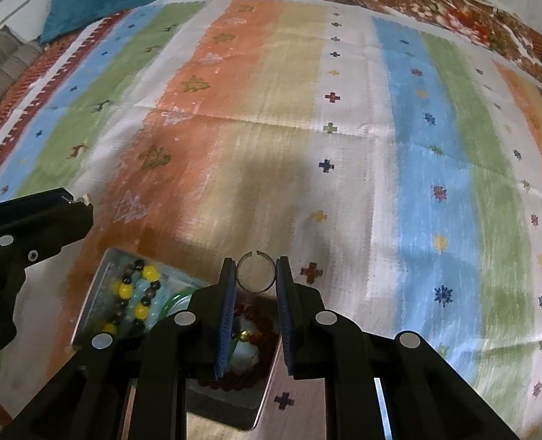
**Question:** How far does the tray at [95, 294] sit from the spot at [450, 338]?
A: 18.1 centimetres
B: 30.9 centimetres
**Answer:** B

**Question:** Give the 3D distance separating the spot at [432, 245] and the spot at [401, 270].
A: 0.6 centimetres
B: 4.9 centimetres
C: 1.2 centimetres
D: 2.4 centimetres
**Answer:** B

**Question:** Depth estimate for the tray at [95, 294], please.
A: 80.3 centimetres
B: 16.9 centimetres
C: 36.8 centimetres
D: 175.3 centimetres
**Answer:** B

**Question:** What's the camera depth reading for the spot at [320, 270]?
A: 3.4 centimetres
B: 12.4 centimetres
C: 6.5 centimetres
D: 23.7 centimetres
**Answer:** D

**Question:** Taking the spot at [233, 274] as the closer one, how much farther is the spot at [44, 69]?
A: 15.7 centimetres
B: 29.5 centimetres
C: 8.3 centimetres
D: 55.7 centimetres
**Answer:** B

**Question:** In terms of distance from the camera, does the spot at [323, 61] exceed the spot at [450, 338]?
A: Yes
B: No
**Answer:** A

